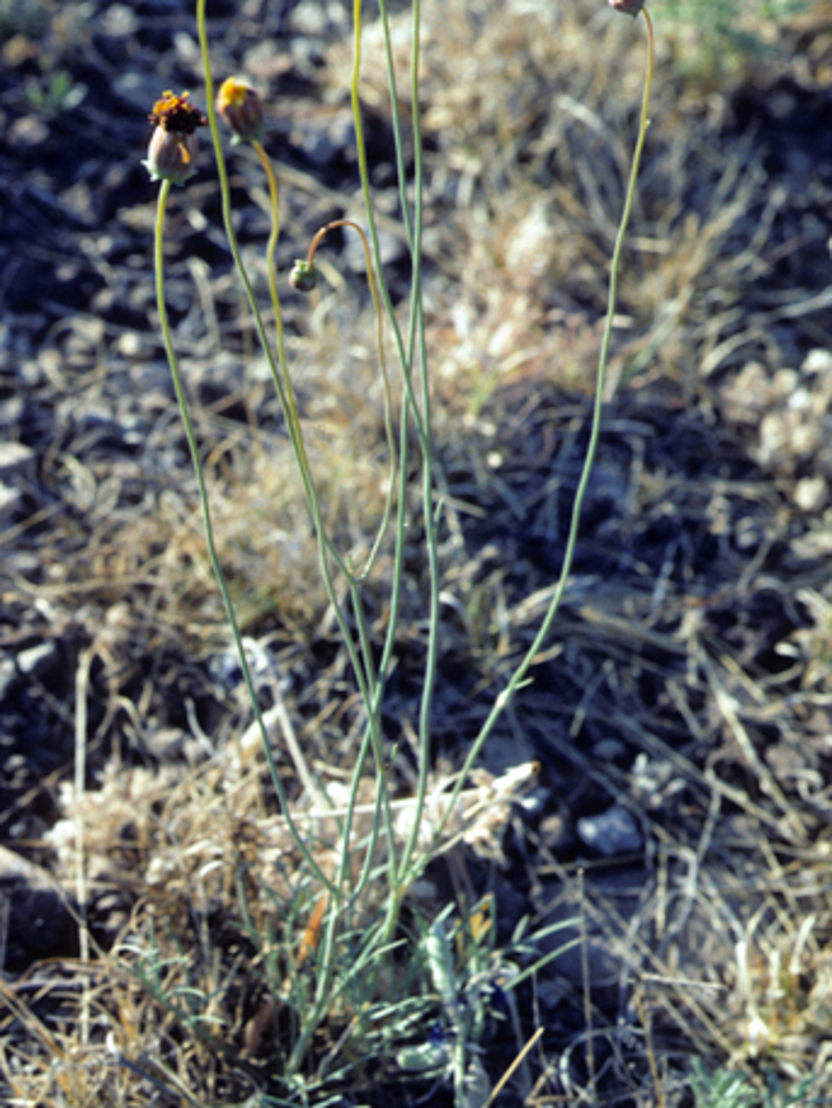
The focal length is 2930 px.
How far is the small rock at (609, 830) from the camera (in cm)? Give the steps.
Opposite edges: (576, 831), (640, 832)
True span ~ 2.0 cm
Span in the image = sqrt((640 - 576)**2 + (832 - 831)**2) = 64 px
Distance = focal length * true span / span in the image = 2930 * 2.0 / 64 = 91.6 cm
